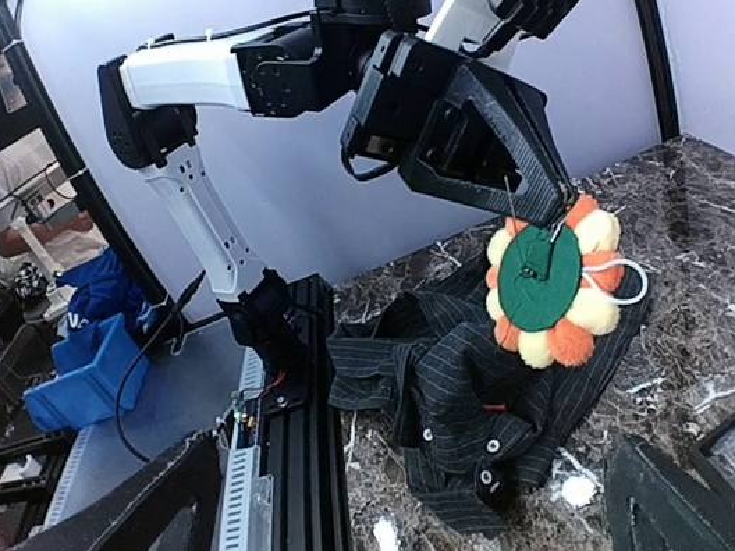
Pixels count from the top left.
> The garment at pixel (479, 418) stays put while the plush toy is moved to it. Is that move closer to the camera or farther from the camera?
Farther.
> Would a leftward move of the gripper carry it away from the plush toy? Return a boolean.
True
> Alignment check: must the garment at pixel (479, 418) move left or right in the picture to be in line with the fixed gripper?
Left.
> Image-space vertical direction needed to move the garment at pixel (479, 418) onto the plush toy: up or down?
Up.
